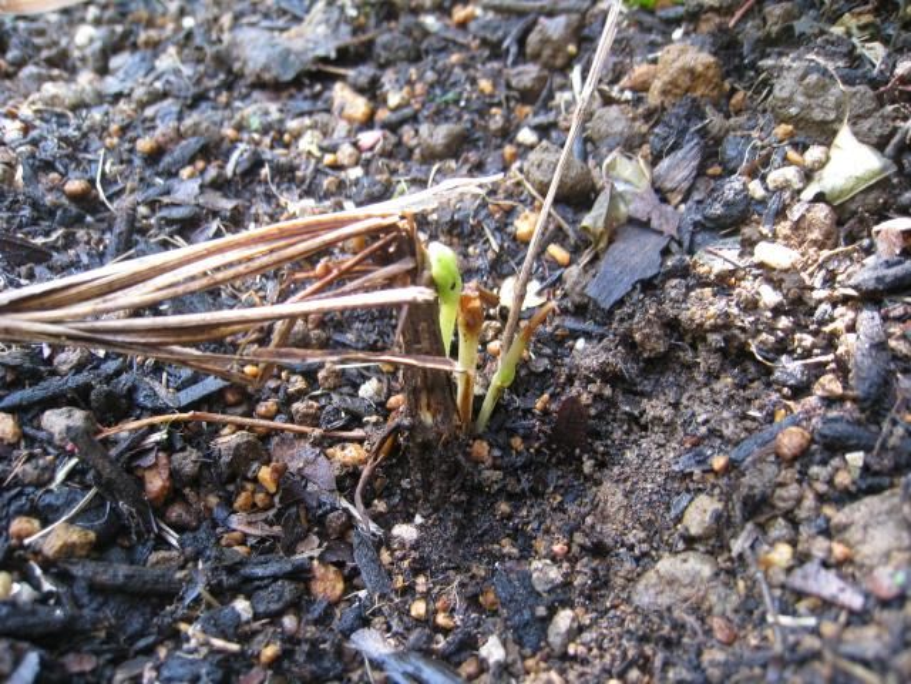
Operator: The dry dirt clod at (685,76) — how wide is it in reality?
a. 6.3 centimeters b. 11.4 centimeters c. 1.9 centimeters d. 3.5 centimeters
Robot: c
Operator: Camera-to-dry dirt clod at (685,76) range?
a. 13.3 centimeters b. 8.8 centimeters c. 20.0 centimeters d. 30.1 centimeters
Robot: d
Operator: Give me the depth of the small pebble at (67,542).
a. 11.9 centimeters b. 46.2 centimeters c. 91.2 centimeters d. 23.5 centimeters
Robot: d
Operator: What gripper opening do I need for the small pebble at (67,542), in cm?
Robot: 0.7 centimeters
